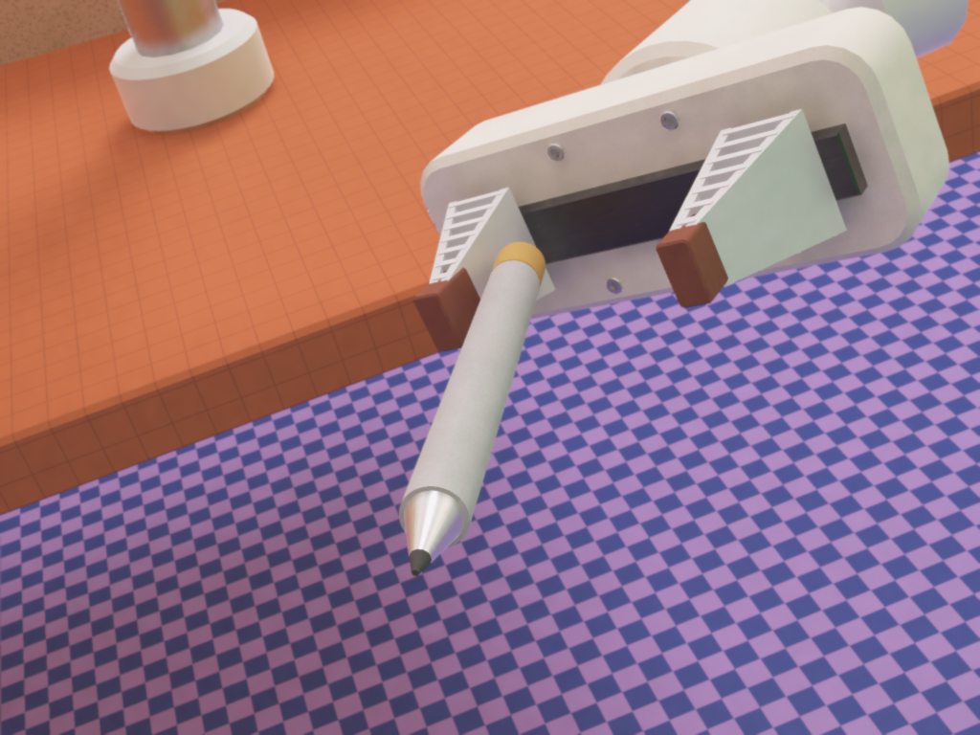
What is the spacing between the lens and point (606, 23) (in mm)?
669

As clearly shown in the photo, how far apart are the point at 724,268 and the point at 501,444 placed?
153.7 centimetres

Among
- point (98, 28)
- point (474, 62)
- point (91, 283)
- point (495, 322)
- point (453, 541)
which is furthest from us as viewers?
point (98, 28)

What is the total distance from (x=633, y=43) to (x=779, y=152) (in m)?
0.348

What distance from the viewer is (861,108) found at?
12.26 inches

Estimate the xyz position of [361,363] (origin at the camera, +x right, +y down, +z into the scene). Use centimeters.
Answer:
(-4.7, -0.2, 51.4)

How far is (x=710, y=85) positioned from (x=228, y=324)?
0.245 m

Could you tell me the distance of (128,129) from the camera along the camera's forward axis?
0.700 metres

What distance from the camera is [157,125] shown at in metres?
0.676

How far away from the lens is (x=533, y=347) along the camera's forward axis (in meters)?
2.001

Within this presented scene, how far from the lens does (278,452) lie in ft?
6.354

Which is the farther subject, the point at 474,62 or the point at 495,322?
the point at 474,62

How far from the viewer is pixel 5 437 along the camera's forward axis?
0.489m

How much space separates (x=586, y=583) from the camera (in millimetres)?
1588

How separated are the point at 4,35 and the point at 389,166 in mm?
350

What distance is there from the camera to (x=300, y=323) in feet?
1.656

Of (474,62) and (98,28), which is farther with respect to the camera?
(98,28)

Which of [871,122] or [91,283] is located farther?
[91,283]

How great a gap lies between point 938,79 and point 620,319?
1.466 m

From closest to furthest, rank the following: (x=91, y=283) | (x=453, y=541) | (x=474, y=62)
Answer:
(x=453, y=541) < (x=91, y=283) < (x=474, y=62)

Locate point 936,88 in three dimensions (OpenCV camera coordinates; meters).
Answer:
(0.172, -0.107, 0.539)

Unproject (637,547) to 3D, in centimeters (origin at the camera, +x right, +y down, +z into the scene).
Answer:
(17.1, 20.8, 161.6)

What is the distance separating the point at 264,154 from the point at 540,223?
0.300 m
